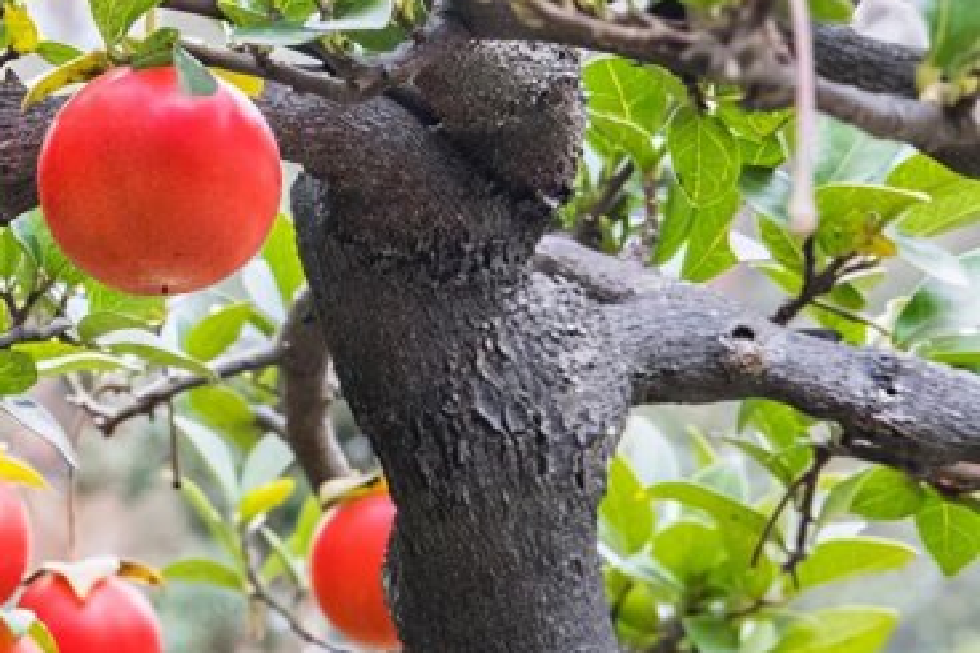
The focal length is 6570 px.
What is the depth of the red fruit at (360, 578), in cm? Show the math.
Edge pixels: (373, 485), (380, 652)
True span ≈ 2.5 cm
Span in pixels = sqrt((380 - 373)^2 + (652 - 485)^2) = 167 px
Distance = focal length * true span / span in pixels = 6570 * 2.5 / 167 = 98.4 cm
